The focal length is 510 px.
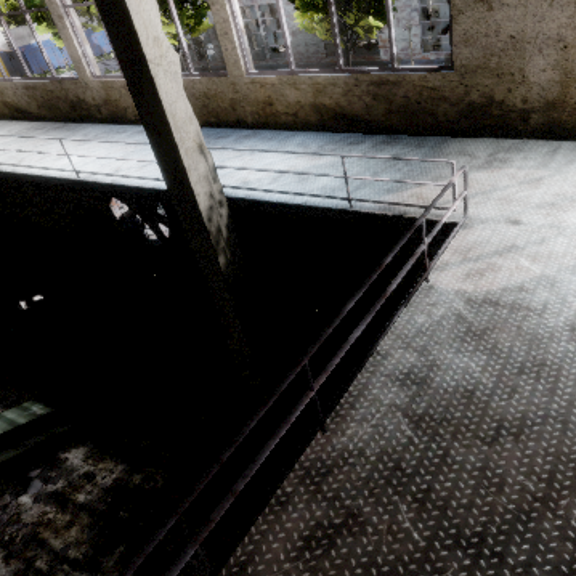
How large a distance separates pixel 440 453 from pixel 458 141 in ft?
18.0

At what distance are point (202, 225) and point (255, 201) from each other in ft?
2.47

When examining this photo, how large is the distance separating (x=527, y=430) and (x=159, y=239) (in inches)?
454

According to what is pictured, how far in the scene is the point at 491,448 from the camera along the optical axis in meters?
2.99

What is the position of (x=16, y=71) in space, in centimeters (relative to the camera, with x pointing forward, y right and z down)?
(5380, -2478, -2029)

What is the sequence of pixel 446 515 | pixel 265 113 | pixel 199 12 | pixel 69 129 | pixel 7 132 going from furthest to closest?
pixel 199 12 → pixel 7 132 → pixel 69 129 → pixel 265 113 → pixel 446 515

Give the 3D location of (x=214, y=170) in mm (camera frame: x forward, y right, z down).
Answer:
(6916, -884, -1501)

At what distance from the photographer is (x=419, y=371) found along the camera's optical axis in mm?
3679

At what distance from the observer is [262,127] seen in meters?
9.52

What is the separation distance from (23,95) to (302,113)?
778cm

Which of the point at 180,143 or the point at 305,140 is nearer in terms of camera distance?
the point at 180,143

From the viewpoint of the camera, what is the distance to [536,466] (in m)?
2.81

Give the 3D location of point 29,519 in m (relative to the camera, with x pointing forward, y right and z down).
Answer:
(8.75, -3.94, 3.64)

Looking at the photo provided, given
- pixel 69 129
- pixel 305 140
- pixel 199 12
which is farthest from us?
pixel 199 12

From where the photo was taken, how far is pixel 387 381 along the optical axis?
3680mm

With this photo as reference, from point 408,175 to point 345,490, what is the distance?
15.3ft

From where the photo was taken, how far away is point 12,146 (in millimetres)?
11848

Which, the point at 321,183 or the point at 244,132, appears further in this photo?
the point at 244,132

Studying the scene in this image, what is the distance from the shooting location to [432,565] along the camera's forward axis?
253 cm

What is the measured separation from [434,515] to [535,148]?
5537 mm

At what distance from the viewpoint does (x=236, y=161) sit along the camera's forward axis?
8400 mm

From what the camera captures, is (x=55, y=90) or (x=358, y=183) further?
(x=55, y=90)

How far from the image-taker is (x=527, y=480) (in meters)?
2.75
